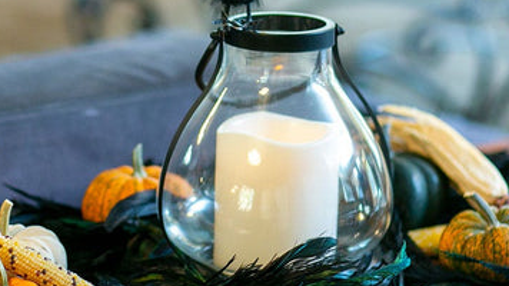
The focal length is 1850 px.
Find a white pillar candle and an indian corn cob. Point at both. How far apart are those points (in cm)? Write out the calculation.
White pillar candle: at (273, 186), depth: about 148.9 cm
Indian corn cob: at (63, 283), depth: about 147.9 cm
Gap across the image: about 18.6 cm
Depth gap = 148.9 - 147.9 = 1.0 cm
Distance = sqrt(gap across the image^2 + depth gap^2) = sqrt(18.6^2 + 1.0^2) = 18.6 cm
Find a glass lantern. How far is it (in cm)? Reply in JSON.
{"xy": [273, 150], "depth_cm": 148.7}
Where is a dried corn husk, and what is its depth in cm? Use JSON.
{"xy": [445, 150], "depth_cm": 168.5}
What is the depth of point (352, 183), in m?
1.52
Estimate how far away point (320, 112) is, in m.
1.52
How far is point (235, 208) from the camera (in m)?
1.51
